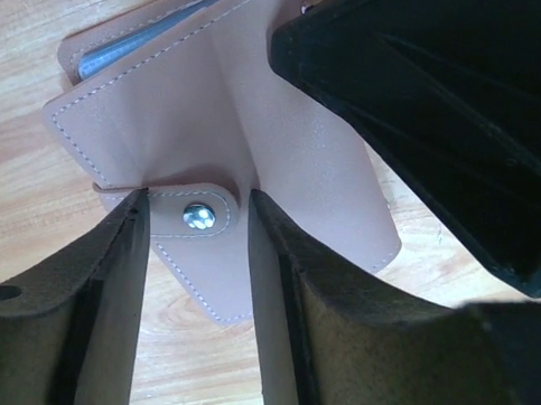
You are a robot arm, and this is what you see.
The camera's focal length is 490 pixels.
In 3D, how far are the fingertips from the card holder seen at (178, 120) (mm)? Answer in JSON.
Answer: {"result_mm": 26}
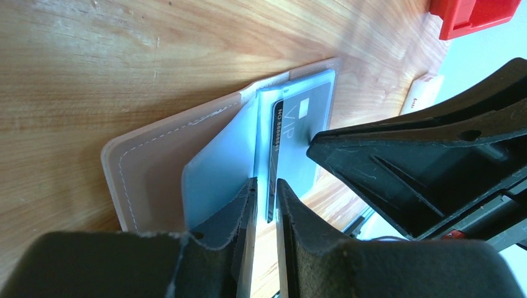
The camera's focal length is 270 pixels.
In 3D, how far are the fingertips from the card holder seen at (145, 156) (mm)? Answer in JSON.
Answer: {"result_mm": 71}
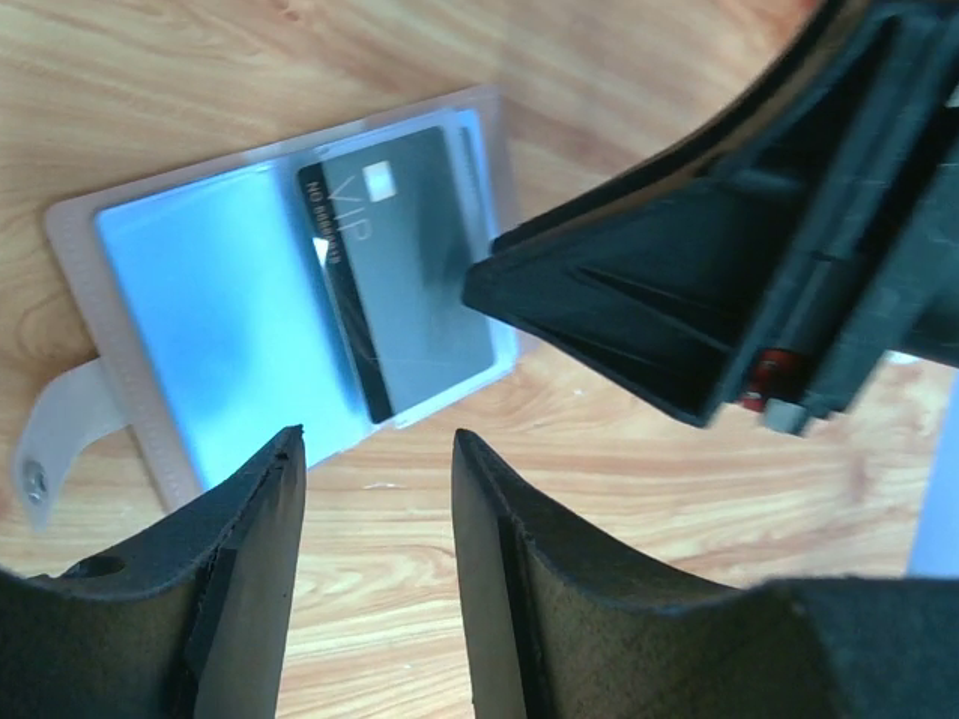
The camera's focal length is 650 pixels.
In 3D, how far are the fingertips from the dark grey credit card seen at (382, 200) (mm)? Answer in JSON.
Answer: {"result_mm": 84}
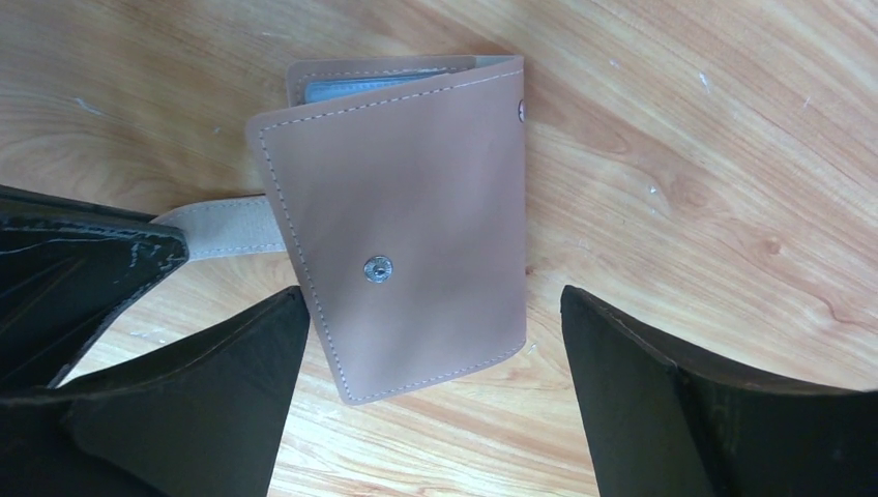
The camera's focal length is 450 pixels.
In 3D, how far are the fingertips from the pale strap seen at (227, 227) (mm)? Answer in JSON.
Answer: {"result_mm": 72}
